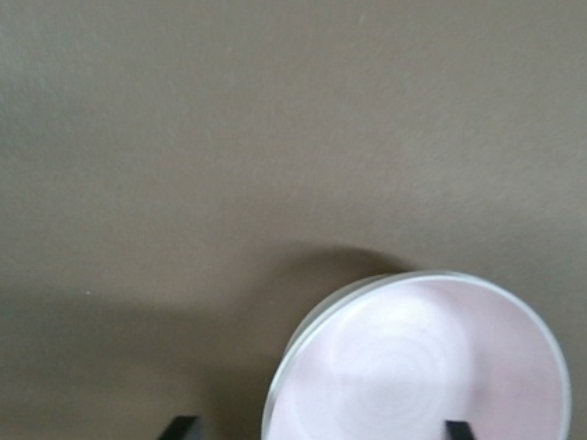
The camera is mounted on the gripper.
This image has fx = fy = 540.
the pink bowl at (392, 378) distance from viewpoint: 0.213 m
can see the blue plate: No
